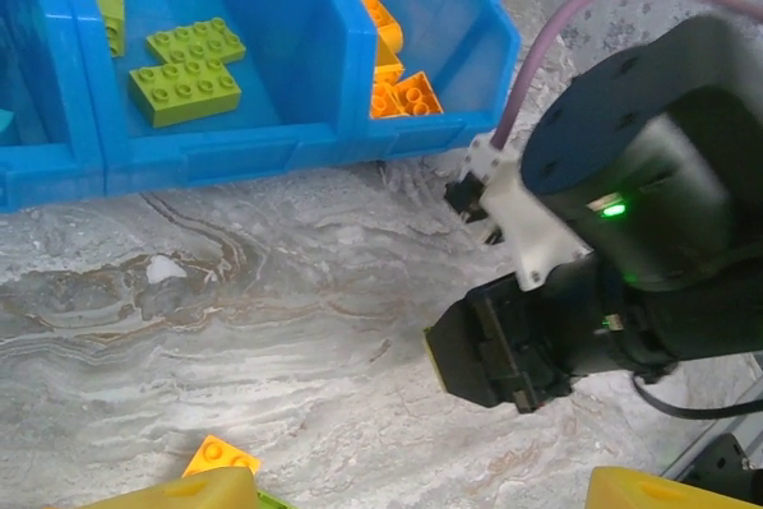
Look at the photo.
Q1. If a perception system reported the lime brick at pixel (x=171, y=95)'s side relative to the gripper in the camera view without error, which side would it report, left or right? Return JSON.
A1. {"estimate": "left"}

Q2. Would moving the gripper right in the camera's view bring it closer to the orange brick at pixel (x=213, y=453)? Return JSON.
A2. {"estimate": "no"}

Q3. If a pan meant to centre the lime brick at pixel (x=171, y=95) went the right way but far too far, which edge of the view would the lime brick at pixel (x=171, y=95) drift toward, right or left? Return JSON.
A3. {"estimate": "right"}

